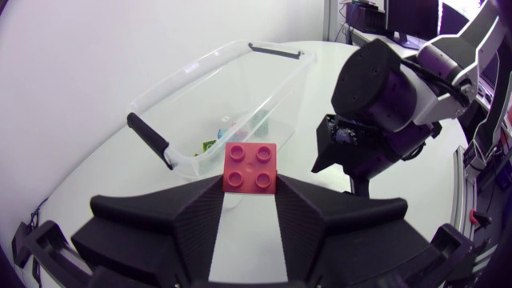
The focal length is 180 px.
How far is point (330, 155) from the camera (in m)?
0.176
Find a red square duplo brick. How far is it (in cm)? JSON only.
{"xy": [250, 166], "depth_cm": 10.4}
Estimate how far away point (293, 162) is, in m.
0.338
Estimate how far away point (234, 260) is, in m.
0.222
